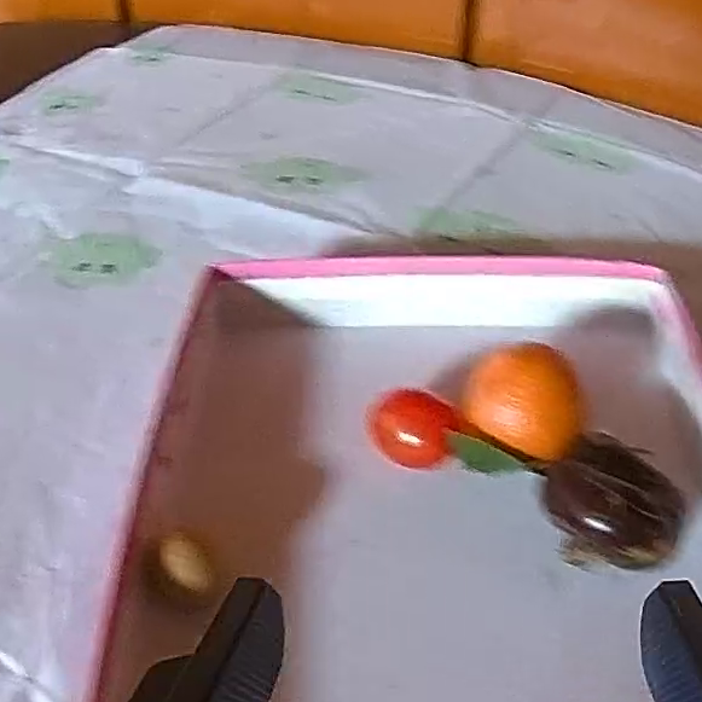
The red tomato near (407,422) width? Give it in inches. around 1.1 inches
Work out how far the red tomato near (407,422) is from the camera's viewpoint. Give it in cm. around 23.8 centimeters
